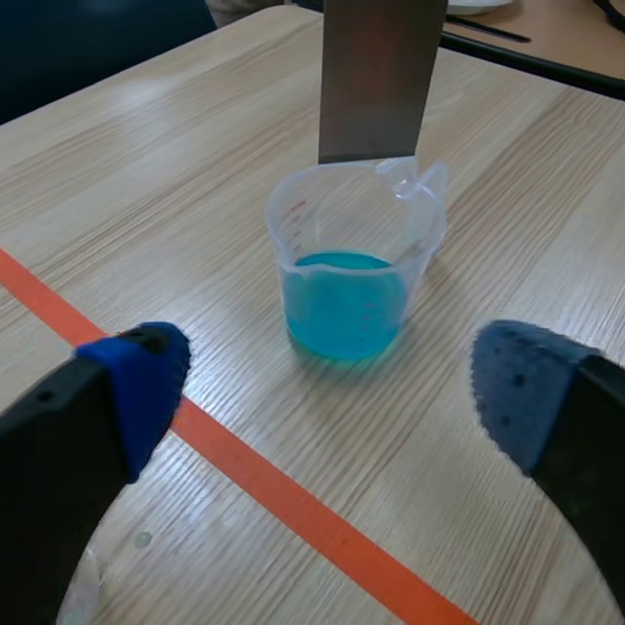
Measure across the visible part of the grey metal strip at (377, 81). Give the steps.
Physical size ≈ 4.3 cm
Edges: (322, 79), (429, 83)
Size in pixels = √((429 − 322)² + (83 − 79)²) = 107 px
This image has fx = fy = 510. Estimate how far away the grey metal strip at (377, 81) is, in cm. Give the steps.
Distance = focal length × physical size / size in pixels = 510 × 4.3 / 107 = 20.5 cm
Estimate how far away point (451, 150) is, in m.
0.461
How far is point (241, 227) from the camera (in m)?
0.393
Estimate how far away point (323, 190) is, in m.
0.302
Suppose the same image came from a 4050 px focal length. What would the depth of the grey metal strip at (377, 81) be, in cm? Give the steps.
Distance = focal length × physical size / size in pixels = 4050 × 4.3 / 107 = 162.8 cm
